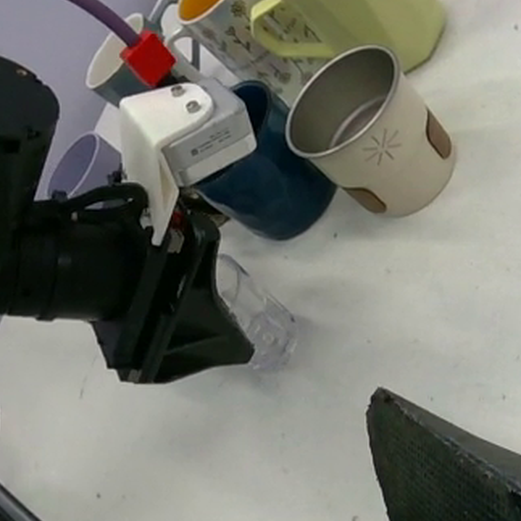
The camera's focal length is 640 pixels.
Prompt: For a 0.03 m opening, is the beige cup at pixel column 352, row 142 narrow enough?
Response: no

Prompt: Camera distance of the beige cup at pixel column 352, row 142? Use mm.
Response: I'd say 350 mm.

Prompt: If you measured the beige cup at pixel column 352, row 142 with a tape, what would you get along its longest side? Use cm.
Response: About 11 cm, I think.

